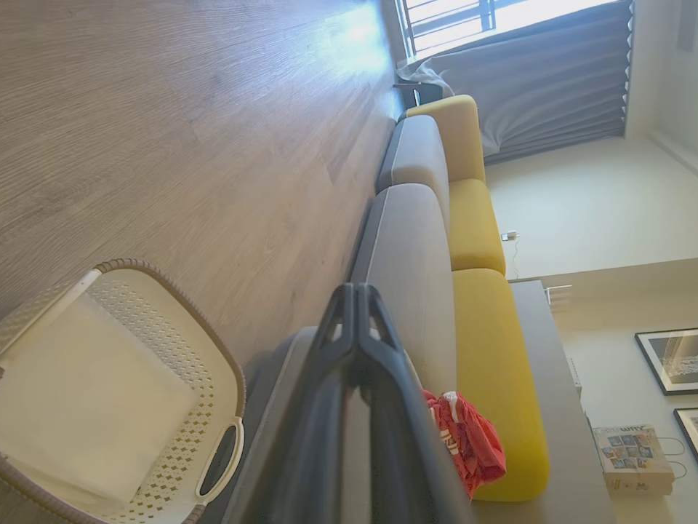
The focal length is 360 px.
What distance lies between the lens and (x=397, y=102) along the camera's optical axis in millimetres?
3223

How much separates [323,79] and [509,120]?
9.427 feet

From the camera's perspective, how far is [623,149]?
3.424m

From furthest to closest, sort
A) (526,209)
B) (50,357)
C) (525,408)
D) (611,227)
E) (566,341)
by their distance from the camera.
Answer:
(526,209) > (611,227) > (566,341) > (525,408) > (50,357)

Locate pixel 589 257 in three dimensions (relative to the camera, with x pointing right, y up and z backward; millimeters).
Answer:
(1622, 25, -2303)

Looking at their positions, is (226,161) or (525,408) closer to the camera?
(226,161)

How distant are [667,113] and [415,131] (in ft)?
9.580

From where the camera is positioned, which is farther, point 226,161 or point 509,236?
point 509,236

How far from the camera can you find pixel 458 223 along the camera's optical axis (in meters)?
2.395

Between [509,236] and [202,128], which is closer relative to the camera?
[202,128]

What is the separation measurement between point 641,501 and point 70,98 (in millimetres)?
2239

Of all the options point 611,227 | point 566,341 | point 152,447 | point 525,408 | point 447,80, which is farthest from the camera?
point 447,80

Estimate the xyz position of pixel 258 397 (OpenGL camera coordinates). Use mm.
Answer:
(-164, -245, -652)

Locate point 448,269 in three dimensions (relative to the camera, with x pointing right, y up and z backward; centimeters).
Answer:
(47.4, -3.7, -167.7)

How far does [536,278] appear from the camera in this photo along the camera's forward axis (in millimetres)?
2274

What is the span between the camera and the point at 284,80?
1.133 meters

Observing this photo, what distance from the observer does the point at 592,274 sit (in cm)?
222.1

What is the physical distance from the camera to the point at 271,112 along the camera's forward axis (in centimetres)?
101.9

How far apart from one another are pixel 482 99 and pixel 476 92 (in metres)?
0.097

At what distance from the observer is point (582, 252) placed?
235.7cm

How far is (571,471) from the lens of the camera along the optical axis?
1330mm

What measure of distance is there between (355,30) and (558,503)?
102.89 inches

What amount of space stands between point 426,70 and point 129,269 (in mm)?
3573
